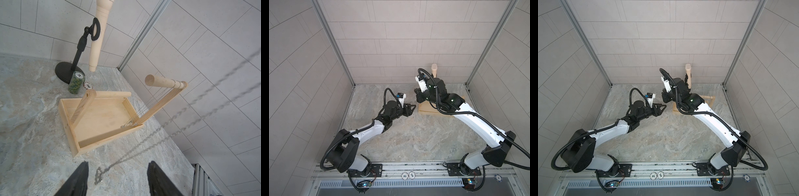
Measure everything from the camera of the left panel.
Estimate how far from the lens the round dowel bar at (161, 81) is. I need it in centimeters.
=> 20.7 cm
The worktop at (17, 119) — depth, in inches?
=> 8.7 in
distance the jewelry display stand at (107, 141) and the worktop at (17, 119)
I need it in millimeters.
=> 227 mm
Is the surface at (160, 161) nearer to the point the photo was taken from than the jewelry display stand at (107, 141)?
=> no
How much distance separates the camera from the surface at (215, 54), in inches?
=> 21.9 in
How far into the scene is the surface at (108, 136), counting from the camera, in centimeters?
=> 35.4 cm
